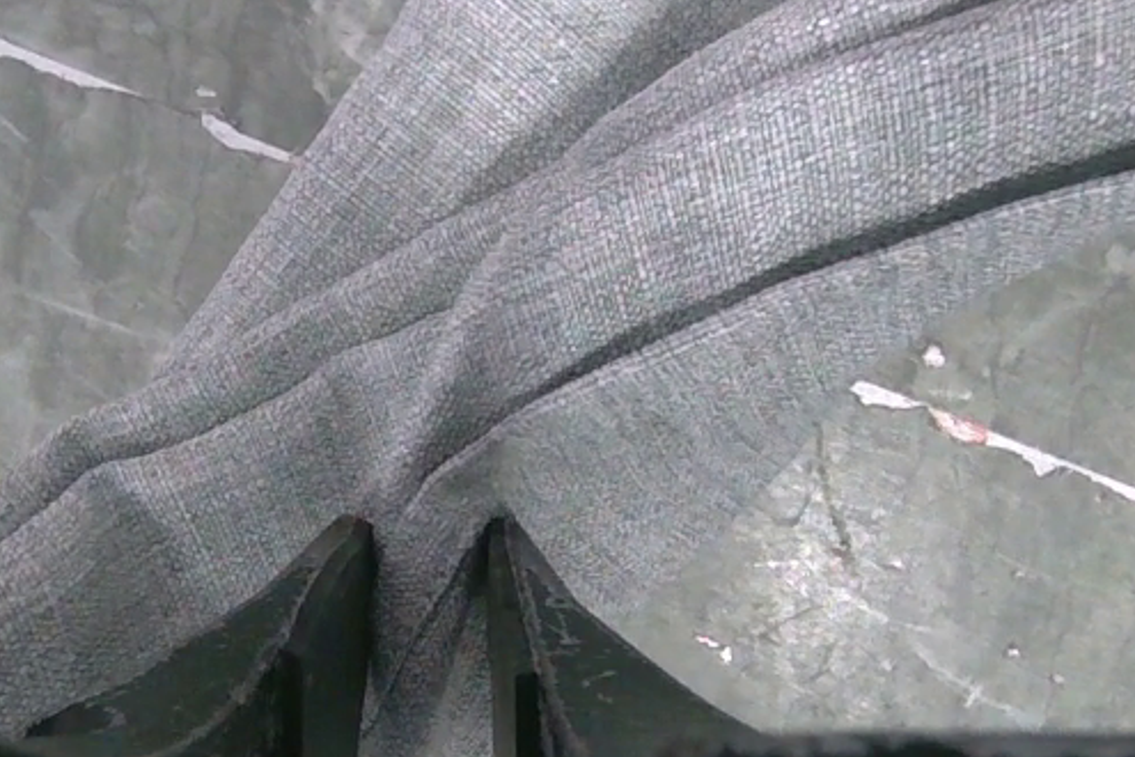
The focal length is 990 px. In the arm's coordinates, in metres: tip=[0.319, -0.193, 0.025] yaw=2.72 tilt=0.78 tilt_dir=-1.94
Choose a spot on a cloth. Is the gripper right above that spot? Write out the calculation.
Cloth: at (764, 99)
Where the gripper would land: (427, 537)
Error right in the image ~ 0.042 m
Error up in the image ~ 0.060 m
Image right, in the arm's axes = (cos(yaw), sin(yaw)) = (cos(2.72), sin(2.72)) = (-0.912, 0.409)
Image up, in the arm's axes = (-sin(yaw), cos(yaw)) = (-0.409, -0.912)
Move = error right * image right + error up * image up = 0.042 * (-0.912, 0.409) + 0.060 * (-0.409, -0.912) = (-0.063, -0.038) m
Goal = tip + move = (0.319, -0.193) + (-0.063, -0.038) = (0.256, -0.231) m
Length of the move = sqrt((-0.063)**2 + (-0.038)**2) = 0.074 m
Lined up (within 0.02 m)? 0.074 >= 0.02, so no
